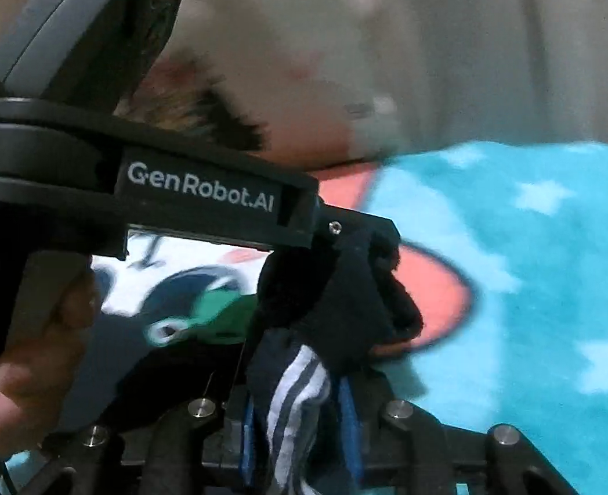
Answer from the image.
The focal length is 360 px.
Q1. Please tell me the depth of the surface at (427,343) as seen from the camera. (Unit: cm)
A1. 18.9 cm.

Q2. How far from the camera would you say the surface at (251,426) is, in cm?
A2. 8.3 cm.

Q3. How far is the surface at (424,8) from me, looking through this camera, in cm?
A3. 28.9 cm.

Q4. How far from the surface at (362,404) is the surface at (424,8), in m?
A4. 0.364 m.

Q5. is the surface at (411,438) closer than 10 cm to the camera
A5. Yep.

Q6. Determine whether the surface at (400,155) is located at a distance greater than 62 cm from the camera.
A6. Nope.

